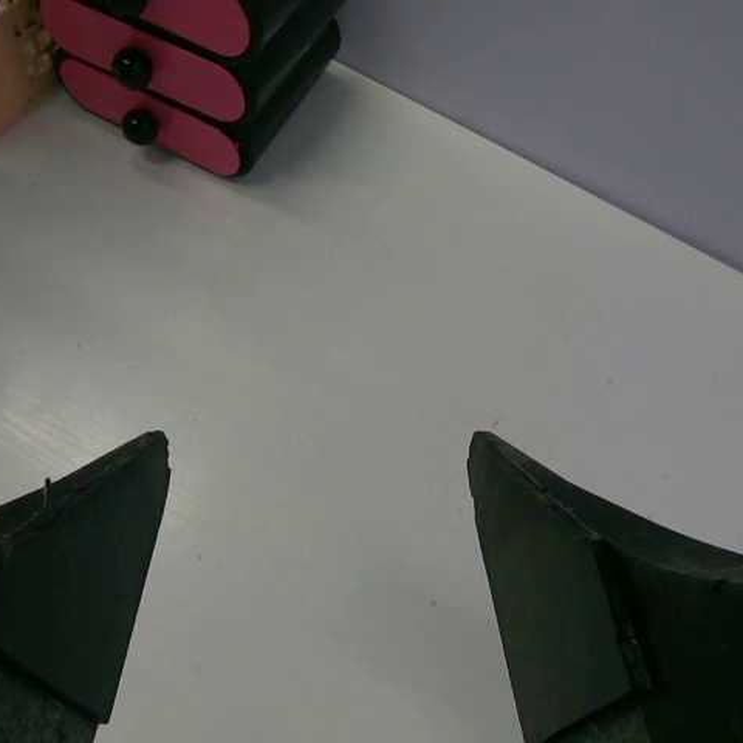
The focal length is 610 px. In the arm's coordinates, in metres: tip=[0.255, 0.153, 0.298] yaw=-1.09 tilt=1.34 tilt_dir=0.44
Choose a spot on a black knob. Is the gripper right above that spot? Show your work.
Black knob: pixel (130, 65)
Spot straight below the gripper: (265, 587)
Error right in the image ≈ -0.126 m
Error up in the image ≈ 0.357 m
Image right, in the arm's axes = (cos(yaw), sin(yaw)) = (cos(-1.09), sin(-1.09)) = (0.462, -0.887)
Image up, in the arm's axes = (-sin(yaw), cos(yaw)) = (0.887, 0.462)
Move = error right × image right + error up × image up = -0.126 × (0.462, -0.887) + 0.357 × (0.887, 0.462) = (0.258, 0.277) m
New position = tip + move = (0.255, 0.153) + (0.258, 0.277) = (0.513, 0.430) m
Distance to move = √(0.258² + 0.277²) = 0.379 m
Lined up (within 0.02 m)? 0.379 ≥ 0.02, so no
